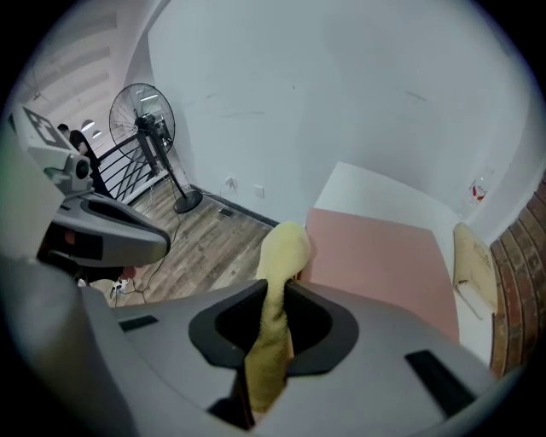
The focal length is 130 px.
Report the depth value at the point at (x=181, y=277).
Somewhere near 35.0 in.
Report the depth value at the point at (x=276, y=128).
Somewhere near 22.7 in.
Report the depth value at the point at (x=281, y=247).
Somewhere near 4.5 in.
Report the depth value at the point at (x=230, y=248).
Somewhere near 42.3 in.
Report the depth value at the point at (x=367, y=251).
Somewhere near 5.6 in.
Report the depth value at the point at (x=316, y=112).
Somewhere near 17.3 in.
